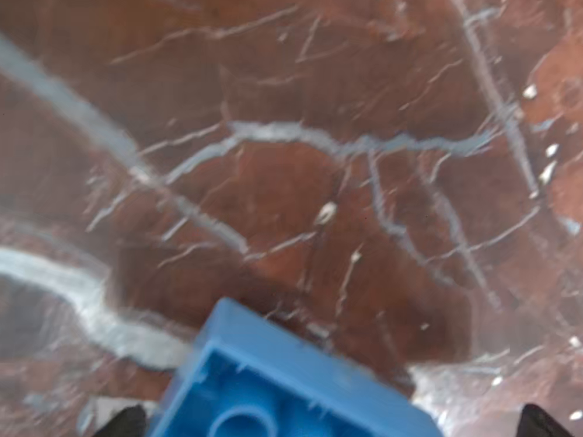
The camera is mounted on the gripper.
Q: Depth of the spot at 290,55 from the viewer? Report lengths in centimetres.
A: 8.7 cm
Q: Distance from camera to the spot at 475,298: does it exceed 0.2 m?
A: No
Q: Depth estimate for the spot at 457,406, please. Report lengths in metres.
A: 0.109 m
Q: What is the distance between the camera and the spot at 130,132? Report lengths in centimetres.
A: 8.9 cm
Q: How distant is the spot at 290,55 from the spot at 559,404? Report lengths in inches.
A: 4.7 in
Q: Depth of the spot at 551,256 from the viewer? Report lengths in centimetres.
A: 10.1 cm
